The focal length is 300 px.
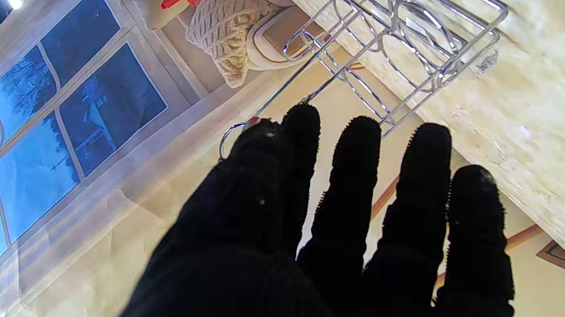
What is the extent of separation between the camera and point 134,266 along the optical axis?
19.95 inches

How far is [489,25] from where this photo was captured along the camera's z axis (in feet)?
0.454

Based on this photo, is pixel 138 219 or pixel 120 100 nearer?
pixel 138 219

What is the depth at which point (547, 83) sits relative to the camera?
15.4 centimetres

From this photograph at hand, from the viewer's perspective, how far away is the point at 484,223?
0.346 feet

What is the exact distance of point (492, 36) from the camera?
0.163 metres

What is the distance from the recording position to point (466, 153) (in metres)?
0.352

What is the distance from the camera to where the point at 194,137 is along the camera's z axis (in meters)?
0.545

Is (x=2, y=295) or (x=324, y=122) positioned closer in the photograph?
(x=324, y=122)

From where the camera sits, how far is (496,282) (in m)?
0.100

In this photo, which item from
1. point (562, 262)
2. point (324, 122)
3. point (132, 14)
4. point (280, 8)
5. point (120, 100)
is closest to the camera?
point (562, 262)

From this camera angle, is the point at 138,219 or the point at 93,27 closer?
the point at 138,219

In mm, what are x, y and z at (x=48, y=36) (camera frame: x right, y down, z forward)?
(-643, -335, 844)

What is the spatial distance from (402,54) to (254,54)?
330 mm

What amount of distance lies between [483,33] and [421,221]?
0.106m

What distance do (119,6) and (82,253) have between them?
1.892 feet

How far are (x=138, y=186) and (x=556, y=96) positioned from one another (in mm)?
580

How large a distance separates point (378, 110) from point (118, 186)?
488 millimetres

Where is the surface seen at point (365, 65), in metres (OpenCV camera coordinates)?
(0.125, -0.139, 0.429)

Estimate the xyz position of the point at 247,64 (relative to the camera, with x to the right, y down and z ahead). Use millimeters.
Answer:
(-66, -177, 560)

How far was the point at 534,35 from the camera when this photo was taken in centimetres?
13.8

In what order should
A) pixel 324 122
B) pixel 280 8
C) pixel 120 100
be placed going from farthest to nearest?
pixel 120 100, pixel 280 8, pixel 324 122

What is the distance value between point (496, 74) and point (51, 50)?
1.009 metres
